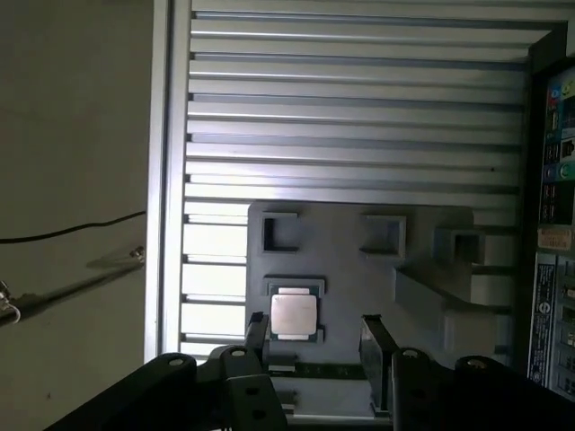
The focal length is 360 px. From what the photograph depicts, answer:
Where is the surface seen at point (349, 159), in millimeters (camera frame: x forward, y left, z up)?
(346, -60, 59)

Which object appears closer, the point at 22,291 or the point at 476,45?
the point at 476,45

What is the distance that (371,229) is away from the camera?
34.2 cm

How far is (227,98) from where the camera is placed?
1.136 ft

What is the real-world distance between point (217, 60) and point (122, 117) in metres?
0.970

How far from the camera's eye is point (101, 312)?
119.3cm

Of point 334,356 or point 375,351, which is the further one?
point 334,356

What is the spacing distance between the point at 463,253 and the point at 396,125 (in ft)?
0.448

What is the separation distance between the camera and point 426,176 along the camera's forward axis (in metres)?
0.345

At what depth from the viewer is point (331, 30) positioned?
0.342 metres

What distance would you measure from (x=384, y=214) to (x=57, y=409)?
1423mm

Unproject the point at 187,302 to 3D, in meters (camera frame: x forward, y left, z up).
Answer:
(0.354, 0.101, -0.082)

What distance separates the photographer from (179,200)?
0.349m

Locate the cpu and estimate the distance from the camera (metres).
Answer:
[294,314], 0.330 metres

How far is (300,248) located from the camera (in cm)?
34.3

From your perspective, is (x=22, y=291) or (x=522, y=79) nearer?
(x=522, y=79)

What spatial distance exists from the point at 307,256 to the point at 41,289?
1215mm

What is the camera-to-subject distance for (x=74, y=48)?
116.8cm
